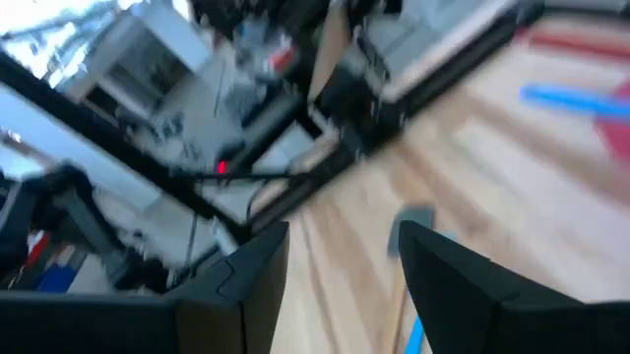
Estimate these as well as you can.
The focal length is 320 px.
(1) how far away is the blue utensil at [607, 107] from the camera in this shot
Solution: About 316 millimetres
